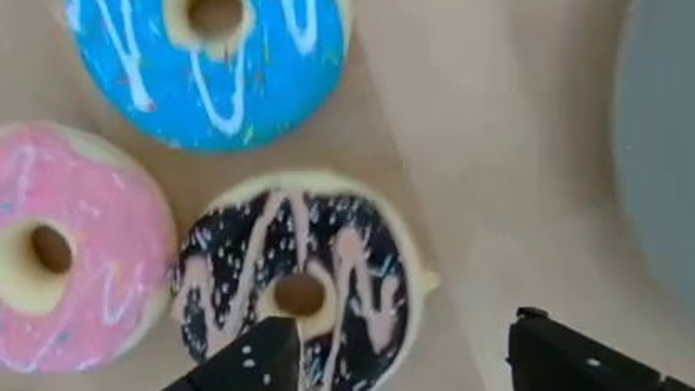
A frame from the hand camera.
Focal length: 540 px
Which horizontal direction in the image must a gripper holding the blue donut at 212,99 go to deliver it to the pink donut at 34,177, right or left?
Answer: Left.
Suppose the blue donut at 212,99 slid a tiny bit left within the picture. Would its on-screen distance from the pink donut at 34,177 grow?
Answer: No.
If the photo is revealed on screen with an upward wipe, which of the blue donut at 212,99 or the pink donut at 34,177 shows up first?
Answer: The pink donut.
